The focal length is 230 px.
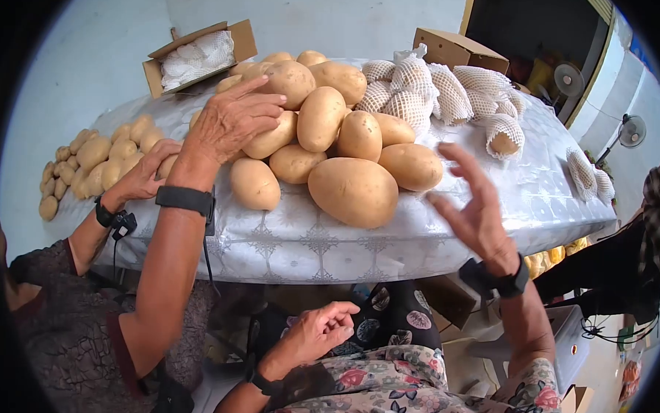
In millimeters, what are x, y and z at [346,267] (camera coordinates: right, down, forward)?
(26, 97, 350)

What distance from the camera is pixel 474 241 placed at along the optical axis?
0.203 meters

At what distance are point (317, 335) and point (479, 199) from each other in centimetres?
25.8

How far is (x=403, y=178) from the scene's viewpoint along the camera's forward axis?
0.312 m

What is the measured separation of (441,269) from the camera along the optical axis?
35.3 cm

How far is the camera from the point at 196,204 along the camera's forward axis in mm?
215

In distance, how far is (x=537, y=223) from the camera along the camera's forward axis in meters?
0.306

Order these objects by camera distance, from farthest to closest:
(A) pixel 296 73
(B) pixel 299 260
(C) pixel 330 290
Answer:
(C) pixel 330 290, (B) pixel 299 260, (A) pixel 296 73

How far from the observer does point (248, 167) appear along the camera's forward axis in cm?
30.8

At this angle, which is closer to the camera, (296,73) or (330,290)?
(296,73)

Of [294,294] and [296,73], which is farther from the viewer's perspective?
[294,294]

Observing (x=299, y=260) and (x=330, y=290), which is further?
(x=330, y=290)

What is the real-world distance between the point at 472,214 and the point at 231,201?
349 millimetres

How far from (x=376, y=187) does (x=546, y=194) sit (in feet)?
1.470

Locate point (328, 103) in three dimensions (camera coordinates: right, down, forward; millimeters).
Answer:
(-3, -143, 292)

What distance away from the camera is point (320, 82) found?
0.356 meters

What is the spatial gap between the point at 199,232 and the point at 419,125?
0.405 m

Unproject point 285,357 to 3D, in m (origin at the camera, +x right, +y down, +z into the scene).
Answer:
(-0.060, 0.194, 0.242)

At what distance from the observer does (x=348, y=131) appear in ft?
0.958

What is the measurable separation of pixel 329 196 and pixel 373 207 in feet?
0.185

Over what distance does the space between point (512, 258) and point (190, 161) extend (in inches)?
15.01

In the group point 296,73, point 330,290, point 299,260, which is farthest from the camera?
point 330,290

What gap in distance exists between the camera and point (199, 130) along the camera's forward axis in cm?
22.3
